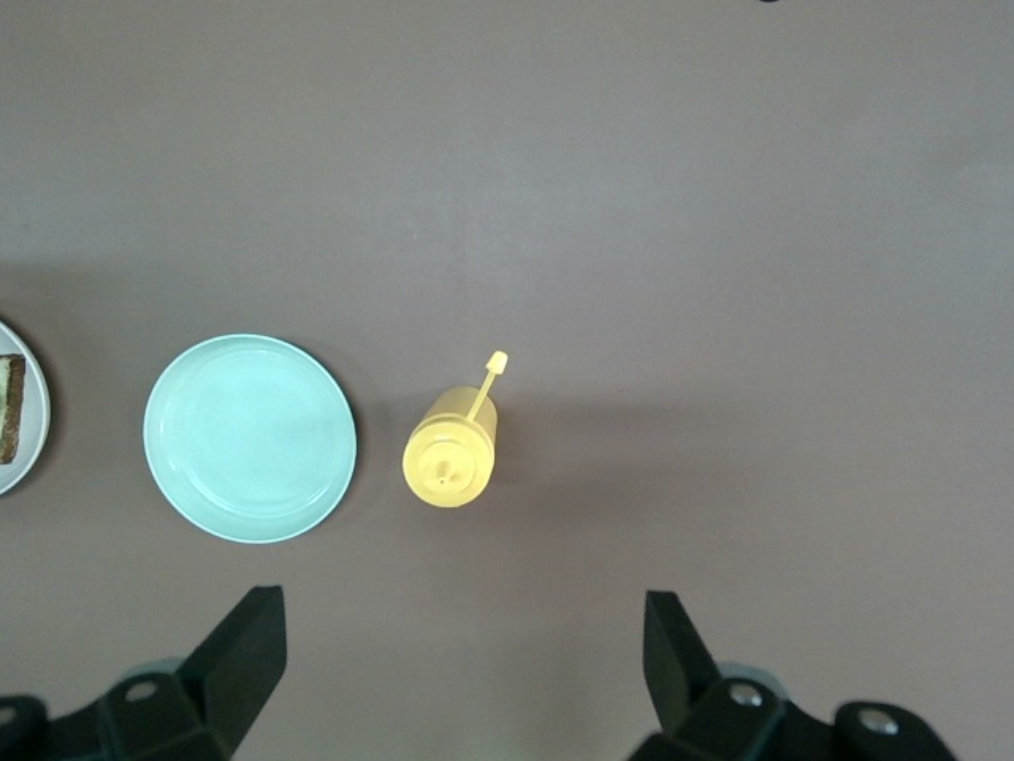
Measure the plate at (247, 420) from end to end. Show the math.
Real span ≈ 19.6 cm
Edge pixels: (144, 439), (355, 439)
Span in the image = 355 − 144 = 211 px
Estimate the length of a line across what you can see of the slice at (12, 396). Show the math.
Real span ≈ 10.2 cm
Edge pixels: (12, 355), (12, 460)
Span in the image = 460 − 355 = 105 px
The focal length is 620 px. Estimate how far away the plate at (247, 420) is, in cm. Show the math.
Distance = focal length × real span ÷ span in the image = 620 × 19.6 ÷ 211 = 57.6 cm
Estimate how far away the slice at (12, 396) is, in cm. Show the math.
Distance = focal length × real span ÷ span in the image = 620 × 10.2 ÷ 105 = 60.2 cm
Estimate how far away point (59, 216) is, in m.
0.56
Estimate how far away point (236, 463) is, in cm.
58.6
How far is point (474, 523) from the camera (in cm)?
59.9
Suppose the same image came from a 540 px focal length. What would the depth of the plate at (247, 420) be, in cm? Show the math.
Distance = focal length × real span ÷ span in the image = 540 × 19.6 ÷ 211 = 50.2 cm
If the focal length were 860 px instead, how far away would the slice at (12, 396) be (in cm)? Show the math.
Distance = focal length × real span ÷ span in the image = 860 × 10.2 ÷ 105 = 83.5 cm
